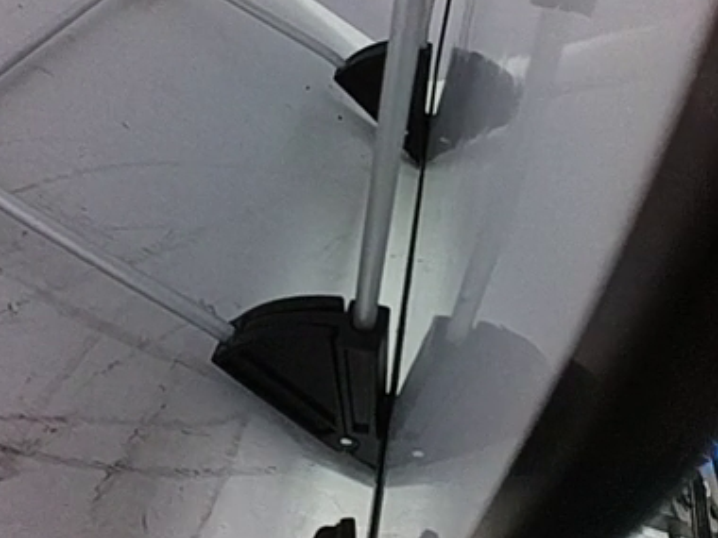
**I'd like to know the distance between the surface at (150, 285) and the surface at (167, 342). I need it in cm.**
Approx. 1.6 cm

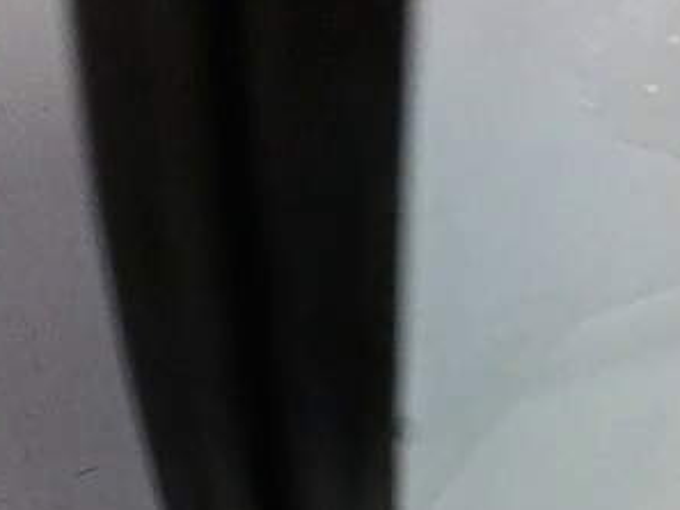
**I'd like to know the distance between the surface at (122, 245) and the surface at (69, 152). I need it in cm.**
Approx. 3.3 cm

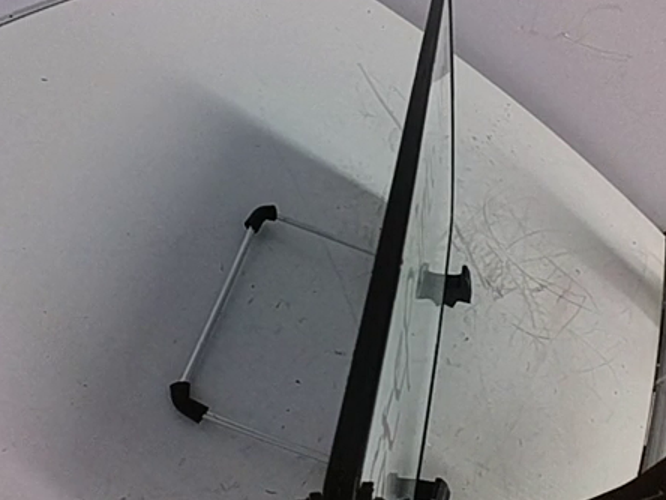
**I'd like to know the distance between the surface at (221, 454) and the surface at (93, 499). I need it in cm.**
Approx. 7.6 cm

